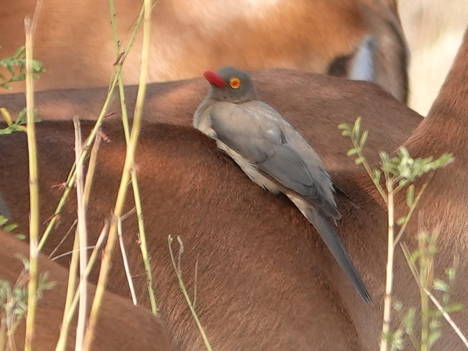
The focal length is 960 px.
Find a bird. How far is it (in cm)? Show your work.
Location: (272, 156)
Endpoints: (205, 72), (370, 298)
Span in pixels = √((370 − 205)² + (298 − 72)²) = 280 px
Physical span ≈ 21.9 cm
Distance from the camera = focal length × physical span ÷ span in pixels = 960 × 21.9 ÷ 280 = 75.1 cm
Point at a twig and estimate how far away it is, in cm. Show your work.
Location: (389, 266)
Endpoints: (385, 350), (391, 180)
Span in pixels = √((391 − 385)² + (350 − 180)²) = 170 px
Physical span ≈ 9.2 cm
Distance from the camera = focal length × physical span ÷ span in pixels = 960 × 9.2 ÷ 170 = 52.0 cm
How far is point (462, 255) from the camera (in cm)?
73.4
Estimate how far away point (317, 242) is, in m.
0.726
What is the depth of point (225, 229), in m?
0.729
